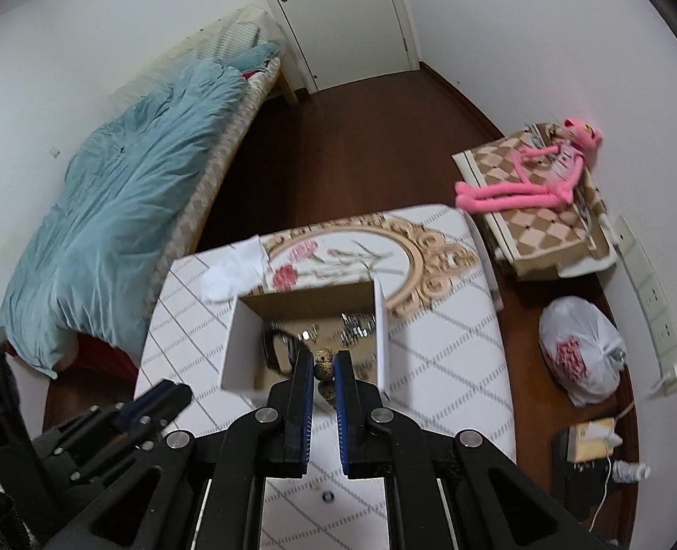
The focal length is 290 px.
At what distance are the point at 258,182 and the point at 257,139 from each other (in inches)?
22.75

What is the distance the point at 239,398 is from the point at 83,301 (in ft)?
1.236

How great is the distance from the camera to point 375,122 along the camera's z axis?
1.494m

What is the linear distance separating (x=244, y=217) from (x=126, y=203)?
807 mm

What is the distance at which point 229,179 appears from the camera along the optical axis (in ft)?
5.135

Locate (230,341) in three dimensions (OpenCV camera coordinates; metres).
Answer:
(-0.127, 0.078, 0.319)

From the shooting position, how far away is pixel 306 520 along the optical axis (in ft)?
0.774

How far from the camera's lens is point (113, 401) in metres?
0.900

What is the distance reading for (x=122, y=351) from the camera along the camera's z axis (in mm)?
489

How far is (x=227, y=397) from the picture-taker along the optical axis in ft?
1.148

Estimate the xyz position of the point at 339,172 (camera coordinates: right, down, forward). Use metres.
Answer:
(0.008, -0.480, 1.296)

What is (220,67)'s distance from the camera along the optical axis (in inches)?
45.38

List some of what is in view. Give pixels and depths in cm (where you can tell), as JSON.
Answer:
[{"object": "pink plush toy", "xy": [526, 182], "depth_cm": 67.1}, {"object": "wooden bead bracelet", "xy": [324, 370]}, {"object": "box", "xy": [237, 337], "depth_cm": 33.3}, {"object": "white bag", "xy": [580, 351]}, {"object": "blue quilt", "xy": [115, 210], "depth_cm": 49.0}]

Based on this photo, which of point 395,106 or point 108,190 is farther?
point 395,106

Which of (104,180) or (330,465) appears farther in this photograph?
(104,180)

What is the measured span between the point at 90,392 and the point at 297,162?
1653 millimetres

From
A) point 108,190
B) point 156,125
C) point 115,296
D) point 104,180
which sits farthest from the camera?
point 156,125

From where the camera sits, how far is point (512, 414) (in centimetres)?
24.8
